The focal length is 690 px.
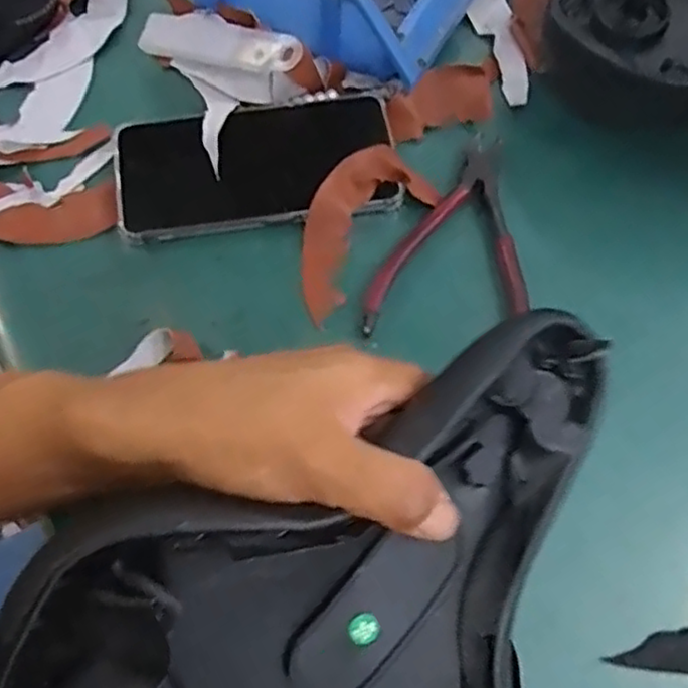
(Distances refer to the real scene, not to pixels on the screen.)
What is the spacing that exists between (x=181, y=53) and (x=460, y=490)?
0.341m

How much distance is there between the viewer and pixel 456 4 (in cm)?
43.5

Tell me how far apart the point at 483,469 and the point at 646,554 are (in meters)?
0.135

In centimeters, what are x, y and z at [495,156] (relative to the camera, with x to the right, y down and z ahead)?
(9.1, -11.4, 41.6)

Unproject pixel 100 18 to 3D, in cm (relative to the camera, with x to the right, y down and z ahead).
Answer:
(-17.0, -22.7, 45.9)

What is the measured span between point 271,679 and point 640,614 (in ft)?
0.584

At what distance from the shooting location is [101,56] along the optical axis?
1.479 ft

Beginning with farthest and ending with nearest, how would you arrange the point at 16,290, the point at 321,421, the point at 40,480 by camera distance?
the point at 16,290 → the point at 40,480 → the point at 321,421

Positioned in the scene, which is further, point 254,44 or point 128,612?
point 254,44

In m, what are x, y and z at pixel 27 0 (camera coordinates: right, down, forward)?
(-0.217, -0.236, 0.448)

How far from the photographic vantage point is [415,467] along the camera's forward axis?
0.727ft

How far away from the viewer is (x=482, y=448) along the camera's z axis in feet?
0.840

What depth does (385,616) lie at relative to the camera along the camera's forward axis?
0.241 metres

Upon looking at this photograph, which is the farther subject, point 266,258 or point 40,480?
point 266,258

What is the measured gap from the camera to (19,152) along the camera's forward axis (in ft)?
1.355

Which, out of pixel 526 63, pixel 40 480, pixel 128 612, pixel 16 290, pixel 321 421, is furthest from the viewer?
pixel 526 63

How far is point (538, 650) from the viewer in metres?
0.317

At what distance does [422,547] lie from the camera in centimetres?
24.3

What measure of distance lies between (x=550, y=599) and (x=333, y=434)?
0.168 m

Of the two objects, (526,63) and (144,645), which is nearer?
(144,645)

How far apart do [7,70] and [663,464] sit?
459 mm

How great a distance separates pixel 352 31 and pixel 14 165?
0.729ft

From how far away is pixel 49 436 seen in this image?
0.747 ft
